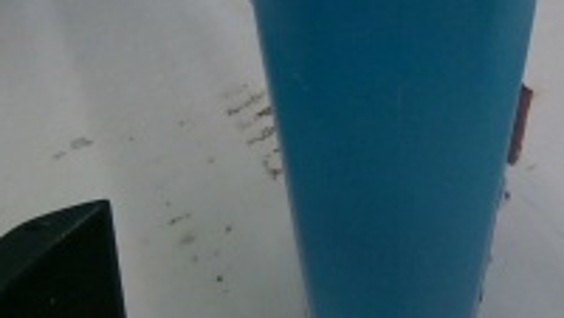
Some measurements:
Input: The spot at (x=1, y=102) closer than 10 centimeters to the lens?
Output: no
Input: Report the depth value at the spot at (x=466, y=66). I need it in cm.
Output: about 8.2 centimeters
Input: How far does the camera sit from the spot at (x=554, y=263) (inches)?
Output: about 7.9 inches
